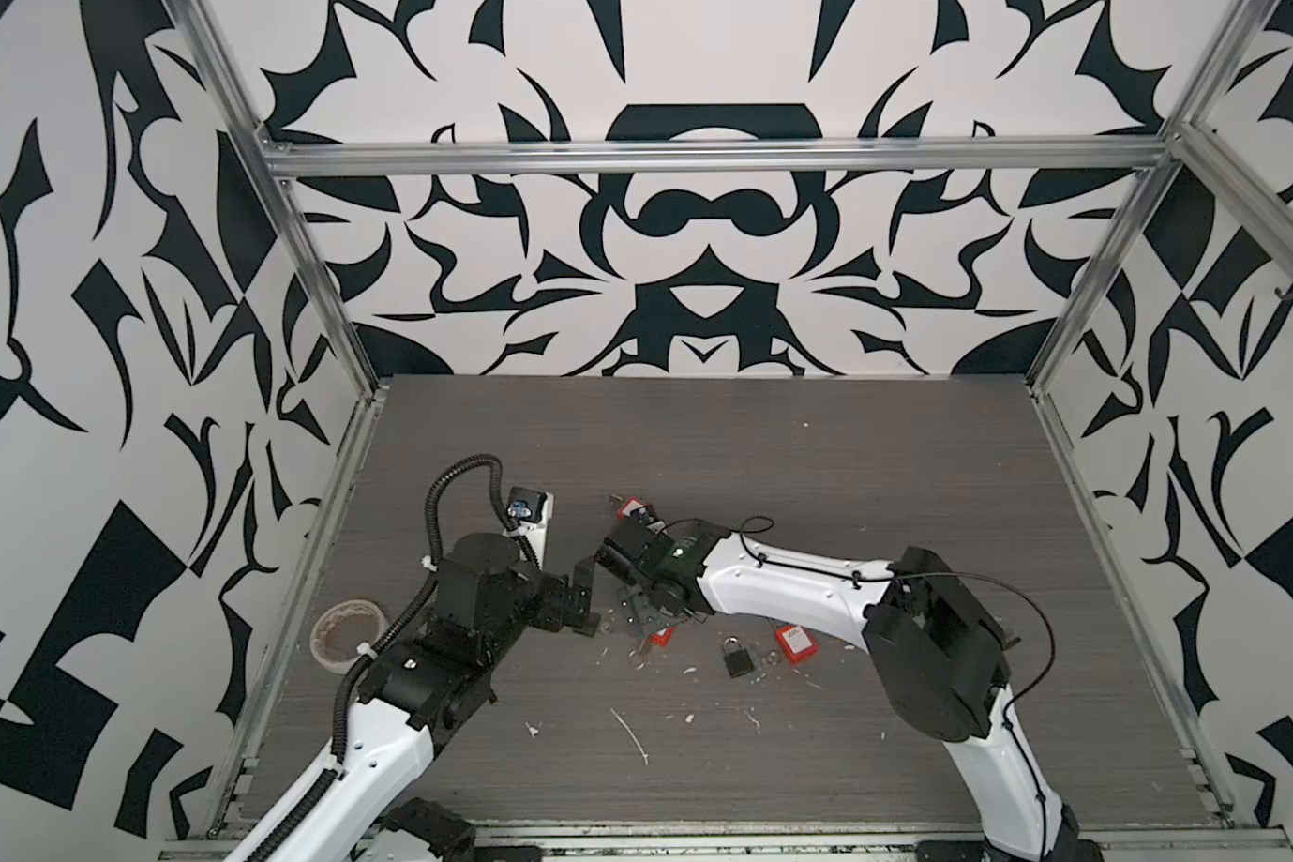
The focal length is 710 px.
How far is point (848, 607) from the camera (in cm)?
55.6
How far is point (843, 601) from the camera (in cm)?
56.0
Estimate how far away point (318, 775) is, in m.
0.488
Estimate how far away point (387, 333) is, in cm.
122.0
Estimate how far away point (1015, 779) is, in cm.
59.5
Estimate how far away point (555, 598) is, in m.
0.713
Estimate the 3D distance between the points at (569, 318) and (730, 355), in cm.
28.8
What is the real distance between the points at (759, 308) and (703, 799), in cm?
74.5
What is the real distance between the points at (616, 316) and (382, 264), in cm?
37.4
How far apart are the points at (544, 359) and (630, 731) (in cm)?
66.5
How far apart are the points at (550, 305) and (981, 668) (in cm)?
85.8
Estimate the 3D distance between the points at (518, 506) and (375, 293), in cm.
65.8
